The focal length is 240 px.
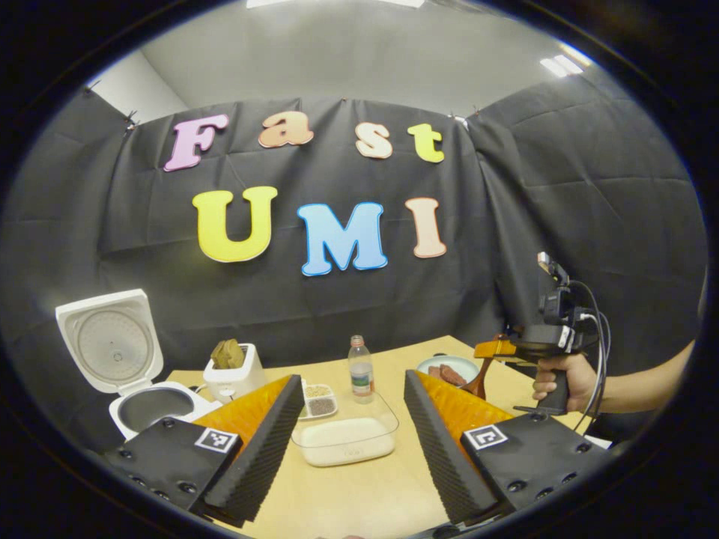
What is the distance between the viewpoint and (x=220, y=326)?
0.84m

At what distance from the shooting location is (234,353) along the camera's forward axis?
0.58 metres

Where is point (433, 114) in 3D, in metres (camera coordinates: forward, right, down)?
(1.077, 0.446, -1.035)

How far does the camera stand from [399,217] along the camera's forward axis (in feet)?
3.46

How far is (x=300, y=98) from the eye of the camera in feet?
2.88

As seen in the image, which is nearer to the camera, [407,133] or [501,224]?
[501,224]

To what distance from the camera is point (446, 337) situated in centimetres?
104.4

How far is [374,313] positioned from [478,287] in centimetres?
55.5

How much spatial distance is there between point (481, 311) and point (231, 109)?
170.9 centimetres

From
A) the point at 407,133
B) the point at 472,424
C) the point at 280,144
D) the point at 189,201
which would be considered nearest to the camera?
the point at 472,424

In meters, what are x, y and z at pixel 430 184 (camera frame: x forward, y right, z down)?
(1.102, 0.361, -0.489)

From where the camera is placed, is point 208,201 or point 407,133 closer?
point 208,201

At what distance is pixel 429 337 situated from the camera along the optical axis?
112.0 cm

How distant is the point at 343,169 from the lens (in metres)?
0.97

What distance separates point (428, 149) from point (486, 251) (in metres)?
0.68

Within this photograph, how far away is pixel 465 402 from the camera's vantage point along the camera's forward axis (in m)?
0.09

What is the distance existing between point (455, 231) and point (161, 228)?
1377 mm

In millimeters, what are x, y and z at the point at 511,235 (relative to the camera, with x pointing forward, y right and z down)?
(898, 681, -174)

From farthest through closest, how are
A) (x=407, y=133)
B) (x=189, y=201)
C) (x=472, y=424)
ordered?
(x=407, y=133), (x=189, y=201), (x=472, y=424)

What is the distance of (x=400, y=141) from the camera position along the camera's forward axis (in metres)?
1.05

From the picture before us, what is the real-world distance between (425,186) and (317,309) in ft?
2.75

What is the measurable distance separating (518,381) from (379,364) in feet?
1.74
